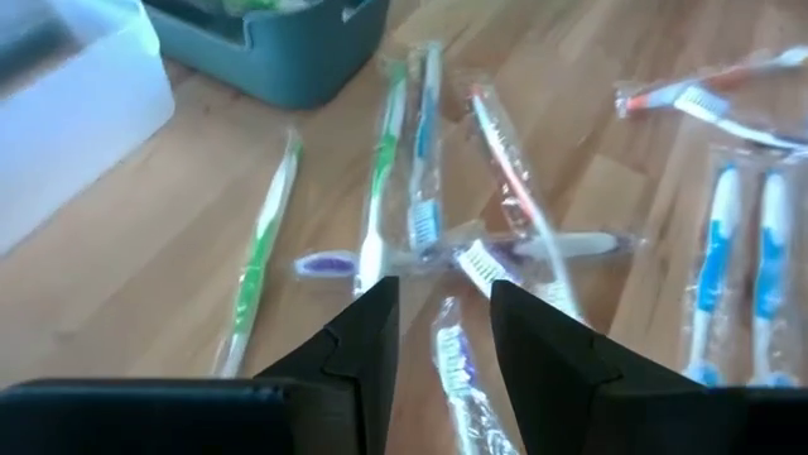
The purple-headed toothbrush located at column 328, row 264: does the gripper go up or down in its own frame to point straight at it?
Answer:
down
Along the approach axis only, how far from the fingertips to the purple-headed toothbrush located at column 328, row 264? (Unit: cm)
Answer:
9.2
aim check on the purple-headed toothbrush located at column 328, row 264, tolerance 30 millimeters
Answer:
Nope
